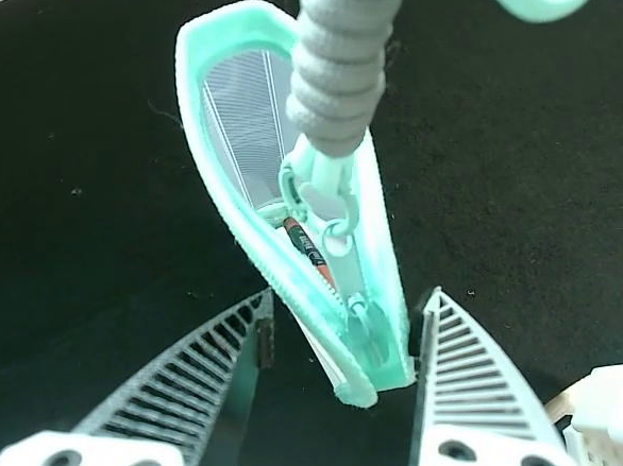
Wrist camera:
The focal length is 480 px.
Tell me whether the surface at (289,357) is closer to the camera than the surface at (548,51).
Yes
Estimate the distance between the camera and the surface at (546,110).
370 millimeters
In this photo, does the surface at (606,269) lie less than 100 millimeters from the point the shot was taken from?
No
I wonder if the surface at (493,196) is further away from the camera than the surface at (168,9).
No
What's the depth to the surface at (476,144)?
363 millimeters
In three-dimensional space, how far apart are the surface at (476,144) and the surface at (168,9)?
287 millimeters
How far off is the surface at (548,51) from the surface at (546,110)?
59 millimeters
